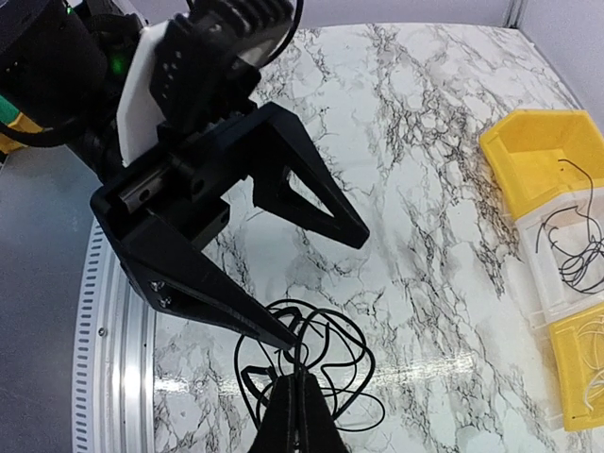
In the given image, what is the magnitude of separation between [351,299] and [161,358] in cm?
21.4

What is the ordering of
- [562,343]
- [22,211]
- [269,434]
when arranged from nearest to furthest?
[269,434] → [562,343] → [22,211]

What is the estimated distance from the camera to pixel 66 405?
296 millimetres

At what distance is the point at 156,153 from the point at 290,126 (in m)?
0.07

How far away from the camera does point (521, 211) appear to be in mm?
301

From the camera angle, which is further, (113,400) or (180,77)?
(113,400)

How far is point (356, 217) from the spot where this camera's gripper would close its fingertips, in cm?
9.5

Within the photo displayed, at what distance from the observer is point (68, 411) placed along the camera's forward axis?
11.48 inches

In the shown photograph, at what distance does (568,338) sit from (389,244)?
0.22 m

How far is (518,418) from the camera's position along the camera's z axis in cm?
23.7

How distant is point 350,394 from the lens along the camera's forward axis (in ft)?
0.92

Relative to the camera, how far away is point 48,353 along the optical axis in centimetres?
33.0

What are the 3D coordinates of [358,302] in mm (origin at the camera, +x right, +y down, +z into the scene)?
(65, 80, 320)

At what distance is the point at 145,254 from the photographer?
11.1cm

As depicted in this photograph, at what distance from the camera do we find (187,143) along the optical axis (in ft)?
0.46

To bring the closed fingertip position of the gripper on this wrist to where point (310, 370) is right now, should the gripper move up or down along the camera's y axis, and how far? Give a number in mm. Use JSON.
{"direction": "down", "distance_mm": 91}

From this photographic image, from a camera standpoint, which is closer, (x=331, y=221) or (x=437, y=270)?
(x=331, y=221)

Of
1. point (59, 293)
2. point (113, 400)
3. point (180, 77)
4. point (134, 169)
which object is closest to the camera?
point (180, 77)

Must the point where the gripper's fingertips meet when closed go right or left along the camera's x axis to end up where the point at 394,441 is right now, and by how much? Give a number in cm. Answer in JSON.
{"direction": "right", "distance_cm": 9.4}

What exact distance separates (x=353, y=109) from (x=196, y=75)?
39.8cm

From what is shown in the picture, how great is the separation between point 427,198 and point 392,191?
43 millimetres

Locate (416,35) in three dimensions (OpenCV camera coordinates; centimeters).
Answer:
(23.4, -36.2, 52.3)

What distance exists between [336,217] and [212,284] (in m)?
0.08

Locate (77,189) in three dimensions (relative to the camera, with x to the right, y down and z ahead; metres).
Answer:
(-0.355, -0.057, 0.450)

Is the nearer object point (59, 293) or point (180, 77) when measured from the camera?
point (180, 77)

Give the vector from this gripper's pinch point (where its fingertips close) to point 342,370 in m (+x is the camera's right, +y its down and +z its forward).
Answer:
(0.045, 0.090, 0.198)

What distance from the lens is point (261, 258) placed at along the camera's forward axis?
0.36 metres
